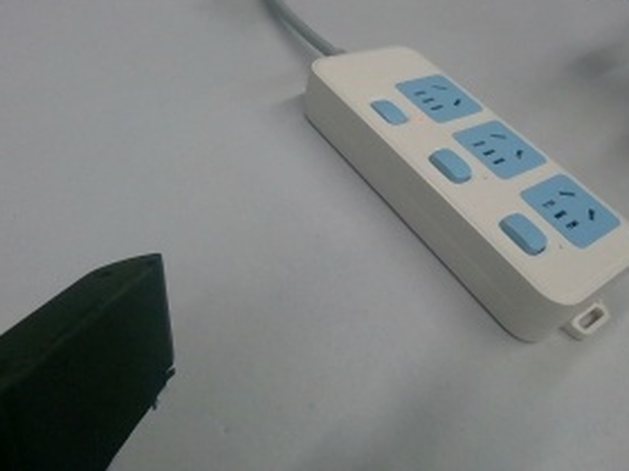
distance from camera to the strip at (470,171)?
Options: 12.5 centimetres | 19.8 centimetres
19.8 centimetres
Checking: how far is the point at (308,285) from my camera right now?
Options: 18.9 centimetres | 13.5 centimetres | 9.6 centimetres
18.9 centimetres
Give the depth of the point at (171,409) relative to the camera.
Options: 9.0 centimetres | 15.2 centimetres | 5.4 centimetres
15.2 centimetres
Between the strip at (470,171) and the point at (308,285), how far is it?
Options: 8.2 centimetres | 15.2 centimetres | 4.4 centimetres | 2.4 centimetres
8.2 centimetres
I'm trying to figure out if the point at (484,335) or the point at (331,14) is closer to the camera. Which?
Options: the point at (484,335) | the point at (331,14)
the point at (484,335)
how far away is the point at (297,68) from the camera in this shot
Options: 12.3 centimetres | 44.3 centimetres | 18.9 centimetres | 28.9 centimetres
28.9 centimetres
